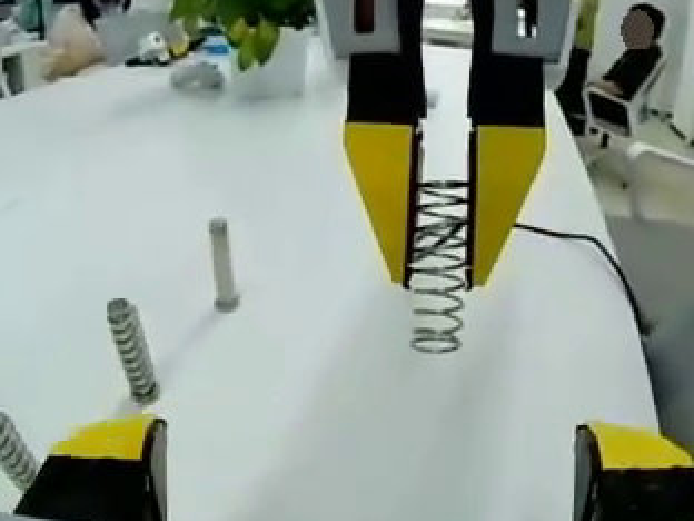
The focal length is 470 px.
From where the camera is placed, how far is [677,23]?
350.2 cm

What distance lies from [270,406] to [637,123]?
2.796 m

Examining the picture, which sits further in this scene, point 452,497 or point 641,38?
point 641,38

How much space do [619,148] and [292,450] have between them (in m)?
3.334

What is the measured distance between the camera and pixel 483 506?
6.90 inches

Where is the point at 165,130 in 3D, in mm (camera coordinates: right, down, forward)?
(-261, -179, 614)

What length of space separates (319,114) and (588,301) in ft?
1.687

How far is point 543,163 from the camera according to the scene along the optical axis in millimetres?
544

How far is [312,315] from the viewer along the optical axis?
0.288 metres

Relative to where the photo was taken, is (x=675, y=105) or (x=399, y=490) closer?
(x=399, y=490)

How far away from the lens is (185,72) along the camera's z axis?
2.851 feet

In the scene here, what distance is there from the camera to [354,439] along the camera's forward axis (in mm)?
208

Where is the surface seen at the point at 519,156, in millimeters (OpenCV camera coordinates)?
(47, -28, 120)

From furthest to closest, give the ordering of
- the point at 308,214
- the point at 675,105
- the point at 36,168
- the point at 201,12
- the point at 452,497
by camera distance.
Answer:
the point at 675,105 > the point at 201,12 > the point at 36,168 > the point at 308,214 > the point at 452,497

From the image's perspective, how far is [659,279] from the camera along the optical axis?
792mm

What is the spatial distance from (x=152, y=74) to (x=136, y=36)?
1.524 ft

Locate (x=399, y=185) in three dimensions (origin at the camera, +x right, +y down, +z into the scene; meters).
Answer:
(0.014, -0.021, 0.129)

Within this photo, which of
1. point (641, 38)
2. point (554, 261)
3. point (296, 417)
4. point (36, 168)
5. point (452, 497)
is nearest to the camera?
point (452, 497)

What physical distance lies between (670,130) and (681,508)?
16.843ft

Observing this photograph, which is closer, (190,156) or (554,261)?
(554,261)

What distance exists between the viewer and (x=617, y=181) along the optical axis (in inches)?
101.73

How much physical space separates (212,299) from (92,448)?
0.680ft

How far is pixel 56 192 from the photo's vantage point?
42.5 centimetres
